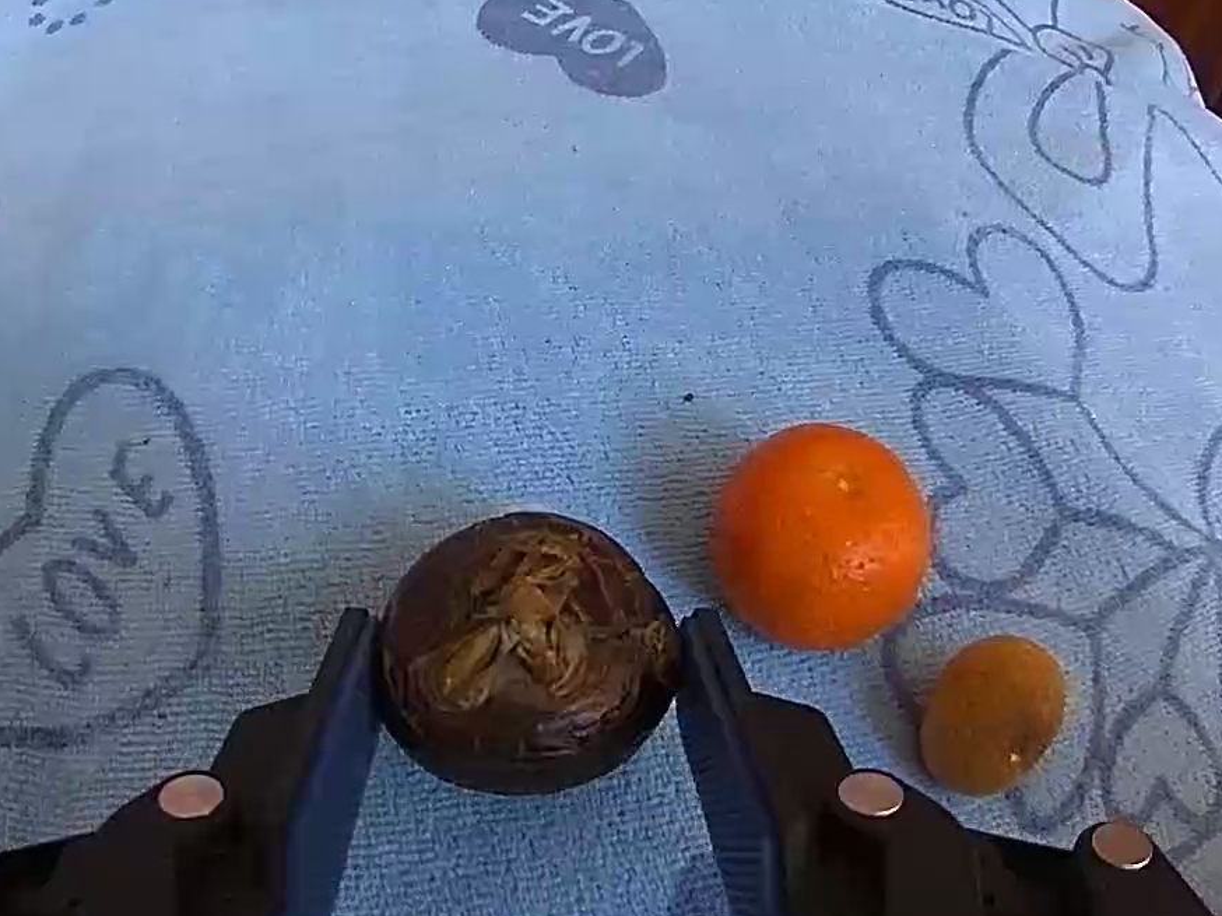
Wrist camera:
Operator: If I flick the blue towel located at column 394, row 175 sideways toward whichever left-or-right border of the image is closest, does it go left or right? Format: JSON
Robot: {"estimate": "left"}
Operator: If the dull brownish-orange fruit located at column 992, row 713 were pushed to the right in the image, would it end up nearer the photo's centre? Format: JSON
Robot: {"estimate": "no"}
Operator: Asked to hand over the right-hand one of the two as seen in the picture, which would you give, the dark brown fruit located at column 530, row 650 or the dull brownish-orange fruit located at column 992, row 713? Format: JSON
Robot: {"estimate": "the dull brownish-orange fruit"}
